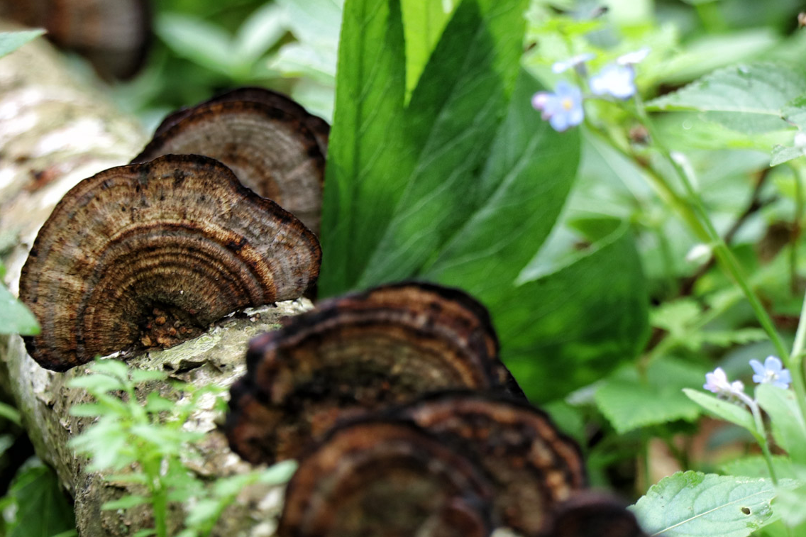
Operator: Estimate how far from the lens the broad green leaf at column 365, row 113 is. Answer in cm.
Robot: 37.0cm
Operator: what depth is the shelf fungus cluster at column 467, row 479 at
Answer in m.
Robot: 0.259m
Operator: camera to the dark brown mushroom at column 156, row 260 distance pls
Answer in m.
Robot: 0.322m
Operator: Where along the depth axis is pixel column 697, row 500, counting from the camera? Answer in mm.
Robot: 322mm
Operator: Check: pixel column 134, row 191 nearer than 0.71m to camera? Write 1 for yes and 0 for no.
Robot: 1
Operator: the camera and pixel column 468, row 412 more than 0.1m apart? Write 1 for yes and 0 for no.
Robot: 1
